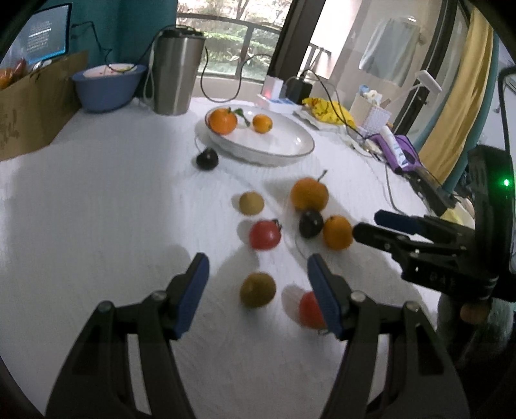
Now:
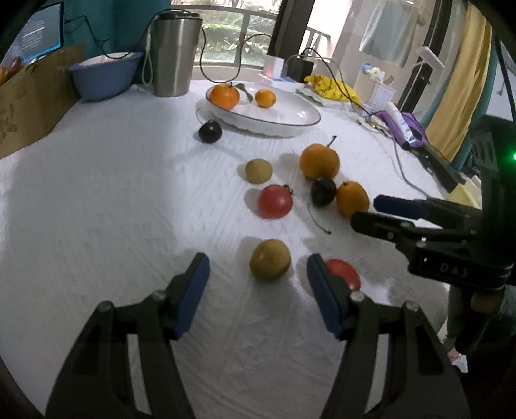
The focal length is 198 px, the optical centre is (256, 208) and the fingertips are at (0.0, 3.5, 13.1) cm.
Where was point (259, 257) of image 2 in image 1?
[248, 286]
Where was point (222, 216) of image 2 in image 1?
[216, 245]
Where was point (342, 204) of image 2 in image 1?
[328, 235]
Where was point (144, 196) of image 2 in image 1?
[145, 222]
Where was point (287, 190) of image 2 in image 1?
[276, 226]
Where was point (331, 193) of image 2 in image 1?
[318, 227]
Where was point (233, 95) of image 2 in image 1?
[231, 120]
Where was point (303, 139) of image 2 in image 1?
[297, 167]
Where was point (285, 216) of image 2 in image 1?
[273, 248]
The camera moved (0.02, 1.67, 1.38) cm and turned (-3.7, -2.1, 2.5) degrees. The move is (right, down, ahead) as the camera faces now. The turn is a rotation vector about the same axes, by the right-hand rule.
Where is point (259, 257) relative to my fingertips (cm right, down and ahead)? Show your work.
In image 1: (248, 286)
Lens distortion: too large to triangulate
Depth by eye: about 11.7 cm
Right of the camera = (x - centre x) * depth / focal length = (259 - 256) * 11.7 / 198 = 0.2 cm
Down from the camera = (y - centre y) * depth / focal length = (257 - 208) * 11.7 / 198 = 2.9 cm
From the fingertips = (right, down, depth) - fingertips = (0.2, 2.9, 11.7) - (0.0, 3.5, 13.1) = (0.2, -0.6, -1.4) cm
Between the fingers? yes
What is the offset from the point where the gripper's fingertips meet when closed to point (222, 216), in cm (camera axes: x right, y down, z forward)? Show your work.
In image 1: (216, 245)
Lens distortion: too large to triangulate
Depth by eye: about 15.1 cm
Right of the camera = (x - centre x) * depth / focal length = (222 - 256) * 15.1 / 198 = -2.6 cm
Down from the camera = (y - centre y) * depth / focal length = (216 - 208) * 15.1 / 198 = 0.6 cm
From the fingertips = (right, down, depth) - fingertips = (-2.6, 0.6, 15.1) - (0.0, 3.5, 13.1) = (-2.6, -2.9, 2.0) cm
Between the fingers? no
